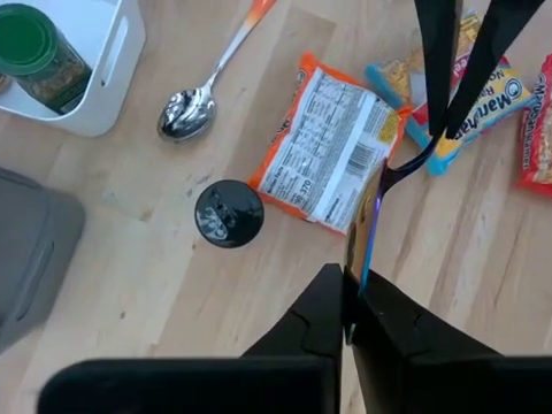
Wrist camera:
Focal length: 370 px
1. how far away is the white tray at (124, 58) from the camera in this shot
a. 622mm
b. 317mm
b. 317mm
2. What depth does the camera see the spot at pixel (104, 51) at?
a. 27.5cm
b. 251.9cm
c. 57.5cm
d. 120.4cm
a. 27.5cm
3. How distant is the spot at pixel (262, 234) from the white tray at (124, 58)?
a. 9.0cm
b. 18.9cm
b. 18.9cm
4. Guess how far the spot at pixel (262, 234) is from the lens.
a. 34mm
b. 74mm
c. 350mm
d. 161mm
c. 350mm
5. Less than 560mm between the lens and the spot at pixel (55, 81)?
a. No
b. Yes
b. Yes
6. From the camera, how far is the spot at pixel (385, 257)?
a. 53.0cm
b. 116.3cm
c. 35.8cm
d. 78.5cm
c. 35.8cm
